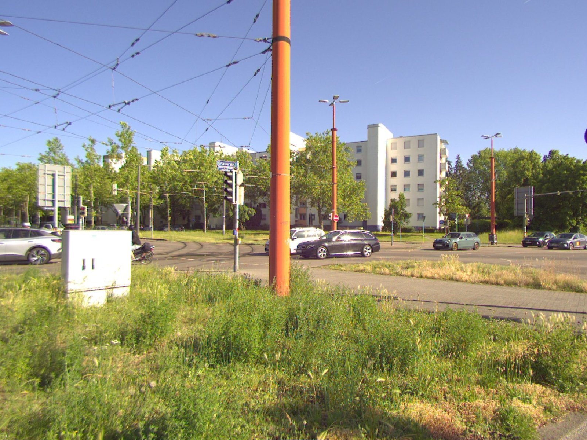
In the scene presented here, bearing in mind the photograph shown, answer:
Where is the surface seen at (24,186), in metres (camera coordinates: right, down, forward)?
(-47.76, -5.78, 64.96)

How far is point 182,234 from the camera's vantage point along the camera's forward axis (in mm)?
44470

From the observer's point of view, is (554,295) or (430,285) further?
(430,285)

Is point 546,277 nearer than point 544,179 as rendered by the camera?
Yes

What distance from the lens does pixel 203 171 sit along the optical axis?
53.6 metres

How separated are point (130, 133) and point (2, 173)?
105ft

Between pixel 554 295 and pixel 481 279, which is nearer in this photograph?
pixel 554 295

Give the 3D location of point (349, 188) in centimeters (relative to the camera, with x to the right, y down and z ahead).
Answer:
(878, -473, 5615)

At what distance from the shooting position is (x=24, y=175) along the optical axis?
202 feet

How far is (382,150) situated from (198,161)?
120 feet

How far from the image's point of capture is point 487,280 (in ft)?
33.9

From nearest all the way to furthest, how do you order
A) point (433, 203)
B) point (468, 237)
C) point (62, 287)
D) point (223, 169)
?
point (62, 287) < point (223, 169) < point (468, 237) < point (433, 203)

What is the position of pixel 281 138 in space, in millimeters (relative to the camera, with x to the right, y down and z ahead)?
(-235, -1644, 7634)

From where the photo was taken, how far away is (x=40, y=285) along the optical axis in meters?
6.44

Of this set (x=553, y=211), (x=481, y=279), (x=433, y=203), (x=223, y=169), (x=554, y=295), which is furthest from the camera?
(x=433, y=203)

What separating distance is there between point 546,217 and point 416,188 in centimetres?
2187

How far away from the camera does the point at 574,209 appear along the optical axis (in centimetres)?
5874

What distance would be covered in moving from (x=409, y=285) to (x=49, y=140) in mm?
62795

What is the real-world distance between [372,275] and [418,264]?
2090 millimetres

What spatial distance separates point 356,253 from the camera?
2007 cm

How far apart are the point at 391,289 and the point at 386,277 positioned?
1863 millimetres

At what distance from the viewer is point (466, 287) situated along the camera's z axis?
895cm

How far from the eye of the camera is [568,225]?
59208mm
